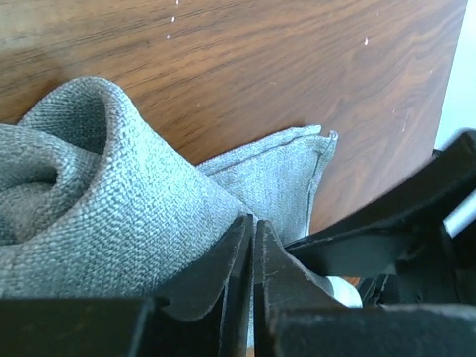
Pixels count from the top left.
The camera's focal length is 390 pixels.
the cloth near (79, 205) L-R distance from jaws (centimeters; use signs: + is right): -3.2
